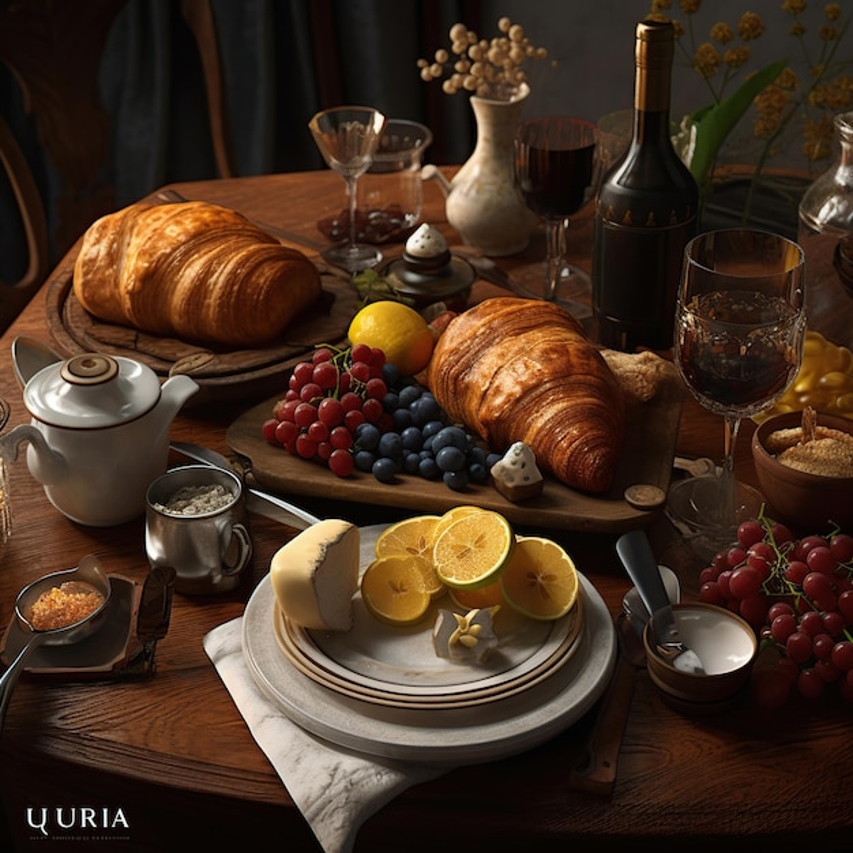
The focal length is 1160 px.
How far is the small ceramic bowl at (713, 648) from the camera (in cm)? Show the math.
Edge pixels: (644, 649), (758, 649)
Actual span ~ 10.5 cm
Span in pixels = 758 - 644 = 114 px
Depth = focal length * actual span / span in pixels = 1160 * 10.5 / 114 = 106.8 cm
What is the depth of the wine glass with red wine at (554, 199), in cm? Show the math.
Edge pixels: (559, 116), (549, 300)
Actual span ~ 26.9 cm
Span in pixels = sqrt((559 - 549)**2 + (300 - 116)**2) = 184 px
Depth = focal length * actual span / span in pixels = 1160 * 26.9 / 184 = 169.6 cm
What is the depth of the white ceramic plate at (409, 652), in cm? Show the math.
Edge pixels: (278, 639), (581, 637)
Actual span ~ 28.1 cm
Span in pixels = sqrt((581 - 278)**2 + (639 - 637)**2) = 303 px
Depth = focal length * actual span / span in pixels = 1160 * 28.1 / 303 = 107.6 cm
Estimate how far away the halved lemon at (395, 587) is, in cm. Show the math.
Edge pixels: (360, 594), (430, 594)
Actual span ~ 6.8 cm
Span in pixels = 430 - 360 = 70 px
Depth = focal length * actual span / span in pixels = 1160 * 6.8 / 70 = 112.7 cm
